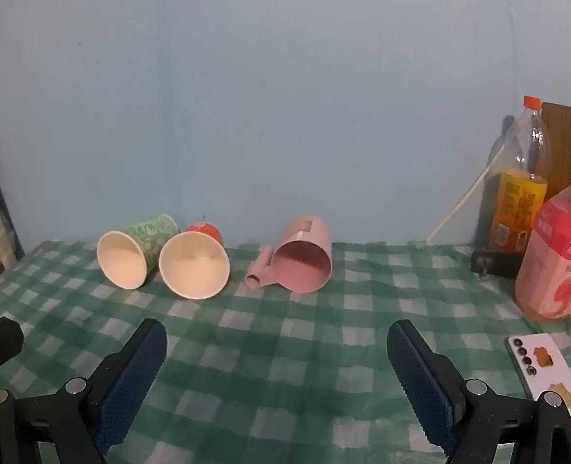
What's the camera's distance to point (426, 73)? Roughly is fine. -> 37 centimeters from the camera.
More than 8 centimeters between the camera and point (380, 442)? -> yes
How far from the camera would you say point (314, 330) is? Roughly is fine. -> Point (314, 330) sits about 32 centimeters away.
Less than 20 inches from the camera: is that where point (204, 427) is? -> yes
